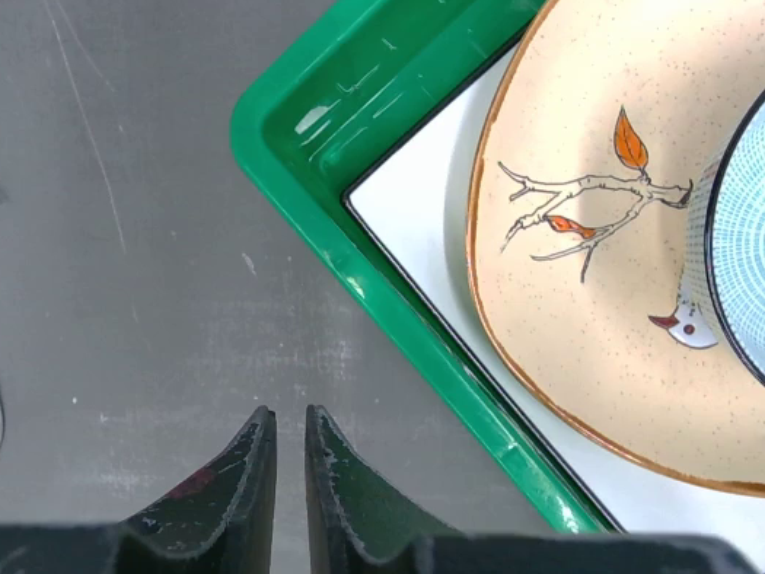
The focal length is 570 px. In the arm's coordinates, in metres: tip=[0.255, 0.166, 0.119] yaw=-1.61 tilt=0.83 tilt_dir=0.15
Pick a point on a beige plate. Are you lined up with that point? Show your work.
Beige plate: at (669, 54)
Going straight down, the gripper lands at: (341, 371)
Gap right in the image ≈ 0.118 m
Gap up in the image ≈ 0.117 m
Image right, in the arm's axes = (cos(yaw), sin(yaw)) = (cos(-1.61), sin(-1.61)) = (-0.039, -0.999)
Image up, in the arm's axes = (-sin(yaw), cos(yaw)) = (0.999, -0.039)
Move = gap right × image right + gap up × image up = 0.118 × (-0.039, -0.999) + 0.117 × (0.999, -0.039) = (0.112, -0.122) m
Target = tip + move = (0.255, 0.166) + (0.112, -0.122) = (0.367, 0.044) m
Length of the move = √(0.112² + (-0.122)²) = 0.166 m
Lined up (within 0.02 m)? 0.166 ≥ 0.02, so no
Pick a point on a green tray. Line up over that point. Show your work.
Green tray: at (389, 51)
Going straight down, the gripper lands at: (341, 371)
Gap right in the image ≈ 0.021 m
Gap up in the image ≈ 0.126 m
Image right, in the arm's axes = (cos(yaw), sin(yaw)) = (cos(-1.61), sin(-1.61)) = (-0.039, -0.999)
Image up, in the arm's axes = (-sin(yaw), cos(yaw)) = (0.999, -0.039)
Move = gap right × image right + gap up × image up = 0.021 × (-0.039, -0.999) + 0.126 × (0.999, -0.039) = (0.125, -0.026) m
Target = tip + move = (0.255, 0.166) + (0.125, -0.026) = (0.380, 0.140) m
Length of the move = √(0.125² + (-0.026)²) = 0.128 m
Already lined up (within 0.02 m)? 0.128 ≥ 0.02, so no
